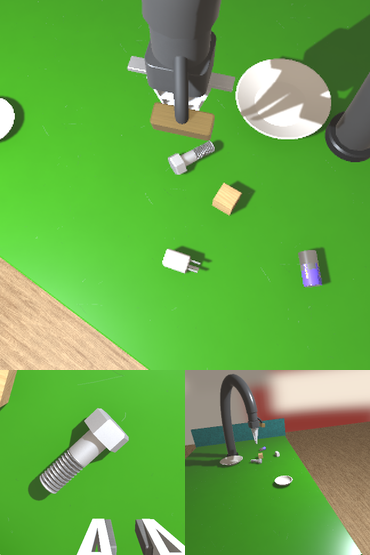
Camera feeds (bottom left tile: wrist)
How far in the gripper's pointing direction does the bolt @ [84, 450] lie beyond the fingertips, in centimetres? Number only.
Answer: 11.6
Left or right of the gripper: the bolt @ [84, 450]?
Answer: left
